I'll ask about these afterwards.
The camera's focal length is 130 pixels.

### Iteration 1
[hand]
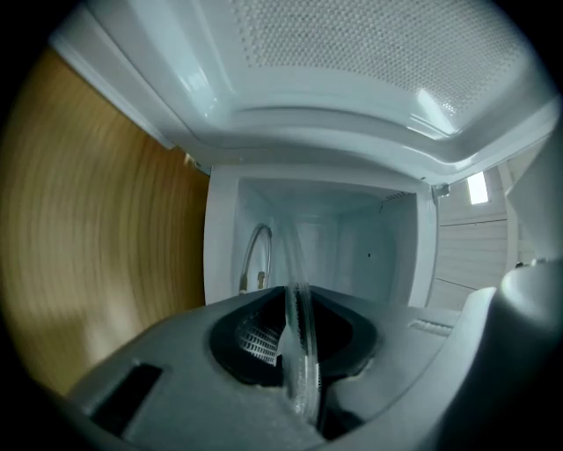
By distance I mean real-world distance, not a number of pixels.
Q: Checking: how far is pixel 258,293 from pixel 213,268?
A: 1.8in
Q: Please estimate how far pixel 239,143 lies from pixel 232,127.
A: 0.5in

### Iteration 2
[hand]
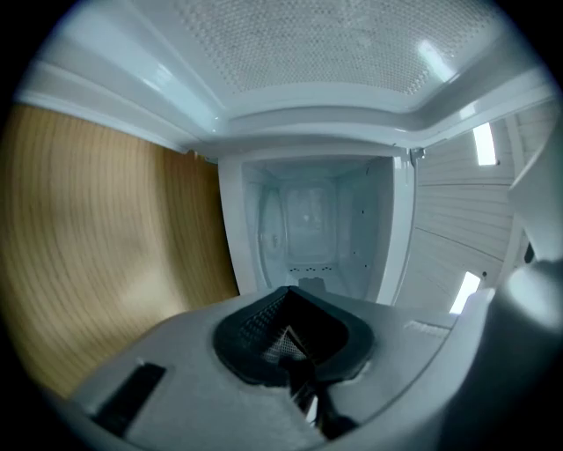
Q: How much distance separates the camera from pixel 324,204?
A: 14.8in
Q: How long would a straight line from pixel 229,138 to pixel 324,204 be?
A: 12.9in
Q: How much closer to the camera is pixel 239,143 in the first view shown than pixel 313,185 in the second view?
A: 11.3in
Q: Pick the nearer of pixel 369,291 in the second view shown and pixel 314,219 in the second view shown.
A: pixel 369,291 in the second view shown
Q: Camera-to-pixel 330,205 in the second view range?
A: 14.7in
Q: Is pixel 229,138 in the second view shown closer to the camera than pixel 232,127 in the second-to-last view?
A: no
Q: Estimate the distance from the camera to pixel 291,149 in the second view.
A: 4.7in
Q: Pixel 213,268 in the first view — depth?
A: 4.0in
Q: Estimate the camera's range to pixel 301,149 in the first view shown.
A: 3.1in
